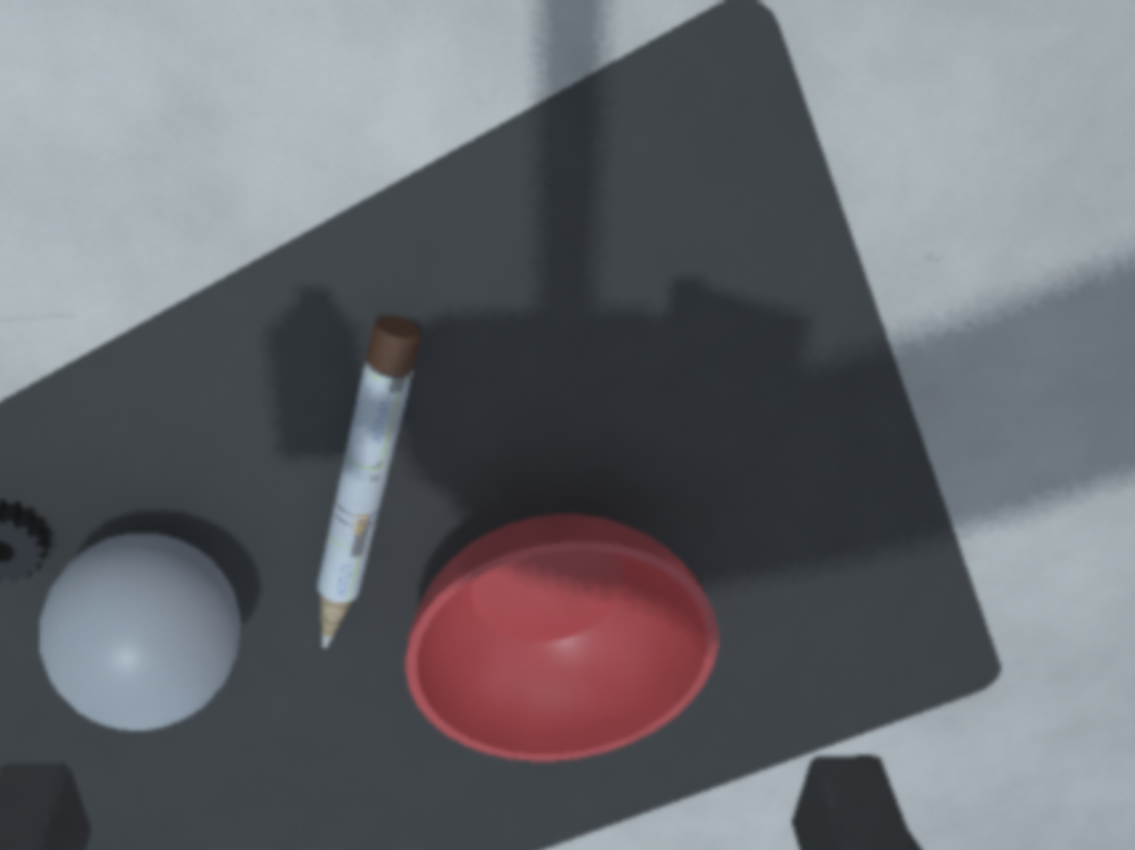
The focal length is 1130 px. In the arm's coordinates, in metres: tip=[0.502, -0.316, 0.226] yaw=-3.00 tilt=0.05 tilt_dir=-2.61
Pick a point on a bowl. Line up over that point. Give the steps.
Bowl: pixel (560, 640)
Where the gripper would land: (394, 164)
Offset right in the picture ≈ 0.050 m
Offset up in the picture ≈ -0.166 m
Picture right, in the arm's axes = (cos(yaw), sin(yaw)) = (cos(-3.00), sin(-3.00)) = (-0.990, -0.141)
Picture up, in the arm's axes = (-sin(yaw), cos(yaw)) = (0.141, -0.990)
Move = offset right × picture right + offset up × picture up = 0.050 × (-0.990, -0.141) + (-0.166) × (0.141, -0.990) = (-0.073, 0.157) m
New position = tip + move = (0.502, -0.316) + (-0.073, 0.157) = (0.429, -0.159) m
Distance to move = √((-0.073)² + 0.157²) = 0.173 m
Lined up before moving (within 0.02 m)? 0.173 ≥ 0.02, so no
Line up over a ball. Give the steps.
Ball: pixel (139, 632)
Where the gripper would land: (394, 164)
Offset right in the picture ≈ -0.073 m
Offset up in the picture ≈ -0.108 m
Picture right, in the arm's axes = (cos(yaw), sin(yaw)) = (cos(-3.00), sin(-3.00)) = (-0.990, -0.141)
Picture up, in the arm's axes = (-sin(yaw), cos(yaw)) = (0.141, -0.990)
Move = offset right × picture right + offset up × picture up = -0.073 × (-0.990, -0.141) + (-0.108) × (0.141, -0.990) = (0.057, 0.117) m
New position = tip + move = (0.502, -0.316) + (0.057, 0.117) = (0.559, -0.199) m
Distance to move = √(0.057² + 0.117²) = 0.130 m
Lined up before moving (within 0.02 m)? 0.130 ≥ 0.02, so no
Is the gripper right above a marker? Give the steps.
Marker: pixel (366, 464)
Where the gripper would land: (394, 164)
Offset right in the picture ≈ -0.011 m
Offset up in the picture ≈ -0.082 m
Picture right, in the arm's axes = (cos(yaw), sin(yaw)) = (cos(-3.00), sin(-3.00)) = (-0.990, -0.141)
Picture up, in the arm's axes = (-sin(yaw), cos(yaw)) = (0.141, -0.990)
Move = offset right × picture right + offset up × picture up = -0.011 × (-0.990, -0.141) + (-0.082) × (0.141, -0.990) = (-0.001, 0.083) m
New position = tip + move = (0.502, -0.316) + (-0.001, 0.083) = (0.501, -0.233) m
Distance to move = √((-0.001)² + 0.083²) = 0.083 m
Lined up (within 0.02 m)? 0.083 ≥ 0.02, so no
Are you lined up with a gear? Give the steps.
Gear: pixel (3, 542)
Where the gripper would land: (394, 164)
Offset right in the picture ≈ -0.122 m
Offset up in the picture ≈ -0.115 m
Picture right, in the arm's axes = (cos(yaw), sin(yaw)) = (cos(-3.00), sin(-3.00)) = (-0.990, -0.141)
Picture up, in the arm's axes = (-sin(yaw), cos(yaw)) = (0.141, -0.990)
Move = offset right × picture right + offset up × picture up = -0.122 × (-0.990, -0.141) + (-0.115) × (0.141, -0.990) = (0.105, 0.131) m
New position = tip + move = (0.502, -0.316) + (0.105, 0.131) = (0.607, -0.185) m
Distance to move = √(0.105² + 0.131²) = 0.168 m
Lined up (within 0.02 m)? 0.168 ≥ 0.02, so no
